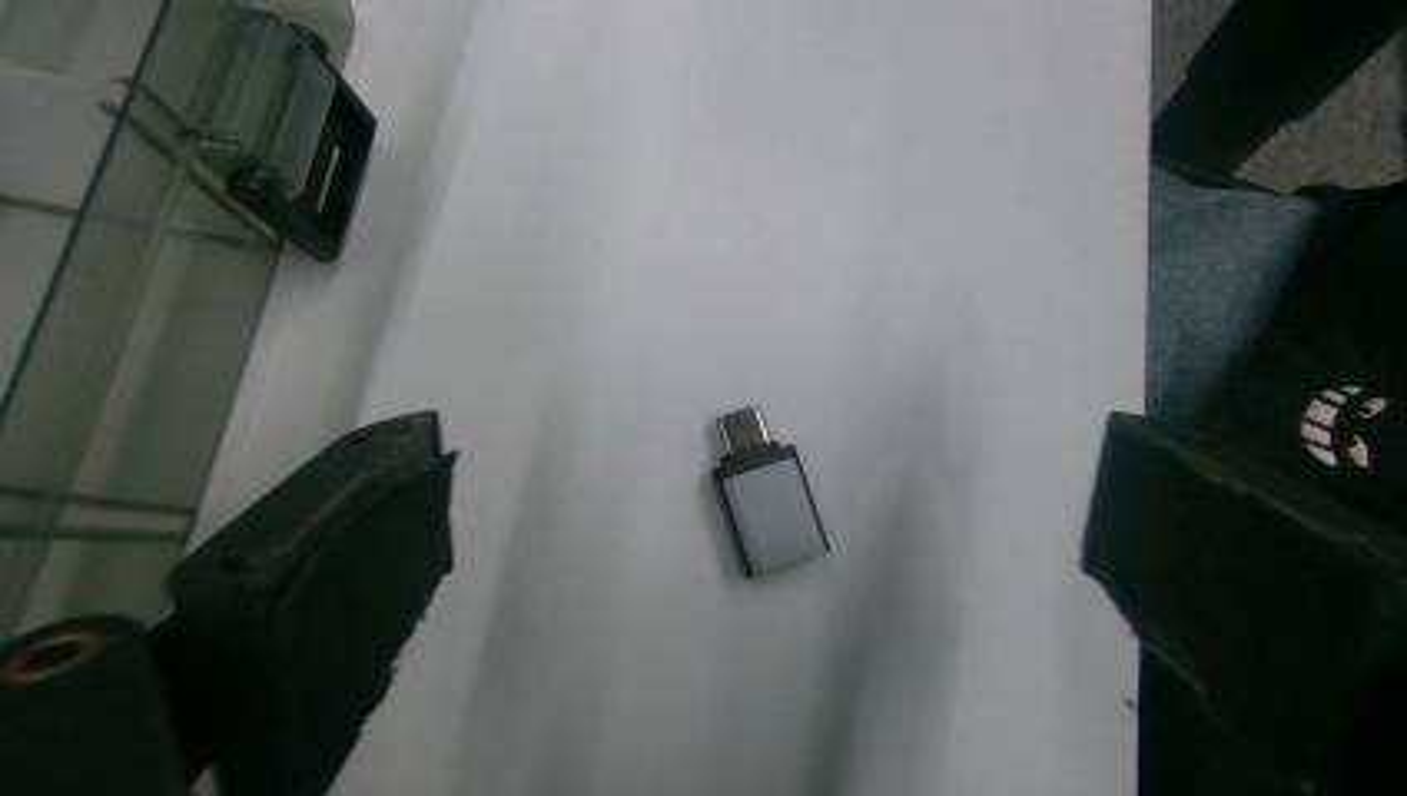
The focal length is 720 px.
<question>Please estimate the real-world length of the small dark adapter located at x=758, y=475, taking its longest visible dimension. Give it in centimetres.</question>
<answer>2.6 cm</answer>
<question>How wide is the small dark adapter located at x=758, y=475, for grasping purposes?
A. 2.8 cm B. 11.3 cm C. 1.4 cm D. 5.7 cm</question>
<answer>C</answer>
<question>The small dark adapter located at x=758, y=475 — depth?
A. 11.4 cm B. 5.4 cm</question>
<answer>A</answer>
